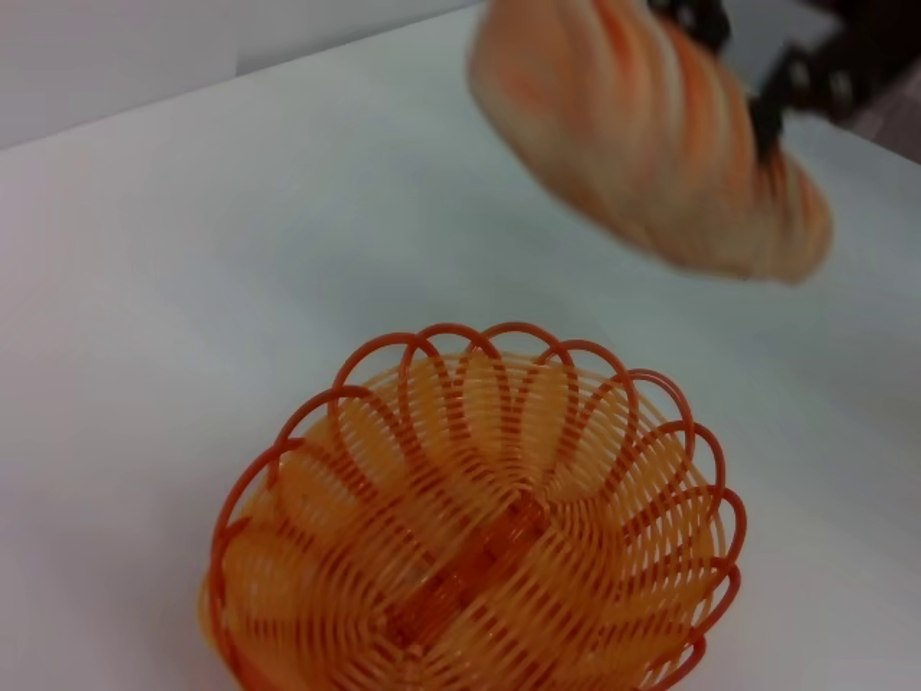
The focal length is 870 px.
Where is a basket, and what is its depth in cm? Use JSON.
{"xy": [477, 517], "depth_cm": 29.2}
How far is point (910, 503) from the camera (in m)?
0.37
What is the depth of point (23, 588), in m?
0.25
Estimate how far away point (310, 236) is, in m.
0.41
